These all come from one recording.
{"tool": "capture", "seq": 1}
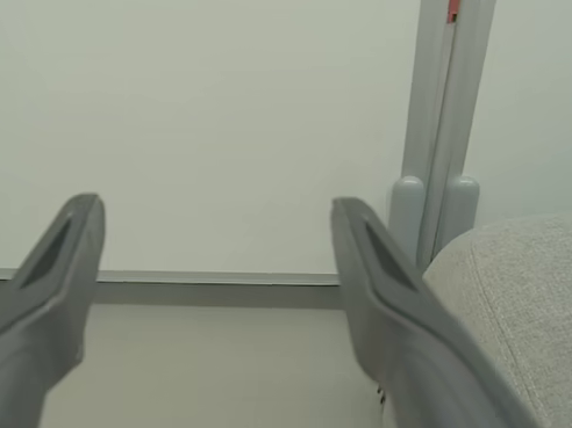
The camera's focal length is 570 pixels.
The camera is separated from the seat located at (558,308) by 385 mm.
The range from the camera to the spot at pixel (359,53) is 680 mm.
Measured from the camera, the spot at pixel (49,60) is 660 mm away.
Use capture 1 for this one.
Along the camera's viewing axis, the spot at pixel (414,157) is 752 mm out.
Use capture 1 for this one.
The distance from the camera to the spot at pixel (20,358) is 73 mm.
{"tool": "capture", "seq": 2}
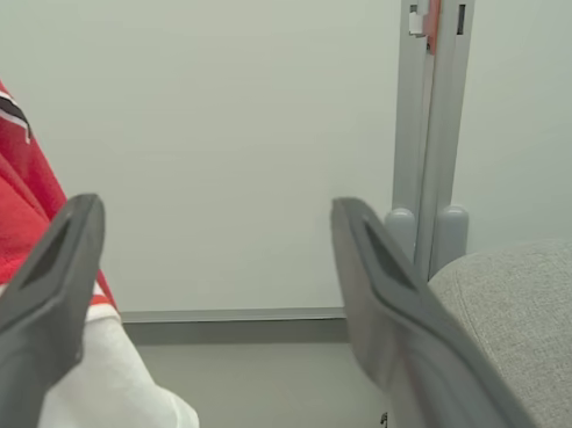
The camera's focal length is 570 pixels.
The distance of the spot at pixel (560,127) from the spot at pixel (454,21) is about 194 mm.
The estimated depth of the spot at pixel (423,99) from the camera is 729 mm.
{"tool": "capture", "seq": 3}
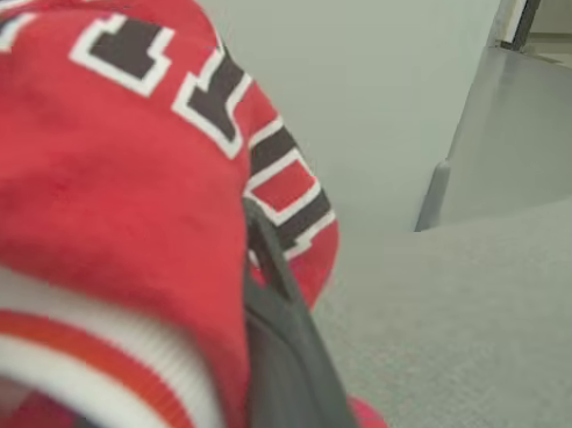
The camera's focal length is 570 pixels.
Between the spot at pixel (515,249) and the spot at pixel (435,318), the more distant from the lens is the spot at pixel (515,249).
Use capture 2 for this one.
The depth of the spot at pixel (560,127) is 750 mm.
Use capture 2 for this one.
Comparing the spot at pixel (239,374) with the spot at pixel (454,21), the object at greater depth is the spot at pixel (239,374).
